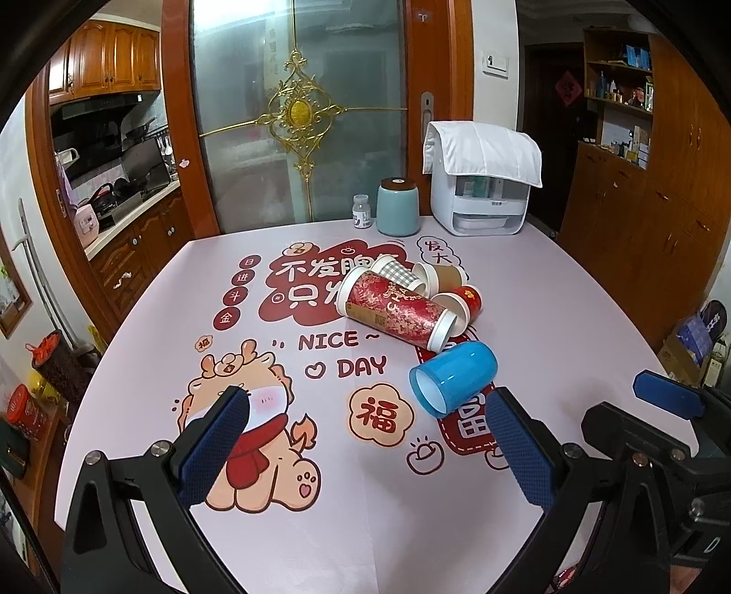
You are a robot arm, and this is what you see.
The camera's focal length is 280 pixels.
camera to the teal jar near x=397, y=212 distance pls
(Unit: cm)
66.2 cm
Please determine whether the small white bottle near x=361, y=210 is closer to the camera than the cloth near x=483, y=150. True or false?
False
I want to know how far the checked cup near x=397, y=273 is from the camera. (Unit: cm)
47.0 cm
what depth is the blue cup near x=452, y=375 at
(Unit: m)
0.309 m
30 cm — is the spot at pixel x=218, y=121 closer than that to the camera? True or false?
False
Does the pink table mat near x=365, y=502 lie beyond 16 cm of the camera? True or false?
True
